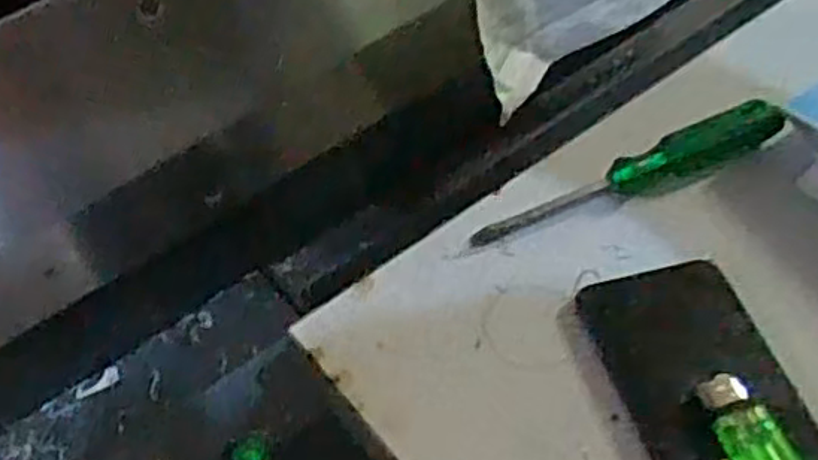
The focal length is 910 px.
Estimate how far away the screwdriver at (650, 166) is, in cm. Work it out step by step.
Edge pixels: (473, 250), (773, 105)
Physical span across the view: about 17.8 cm
Span in the image = sqrt((773 - 473)^2 + (250 - 105)^2) = 333 px
Distance from the camera = focal length * physical span / span in the image = 910 * 17.8 / 333 = 48.6 cm
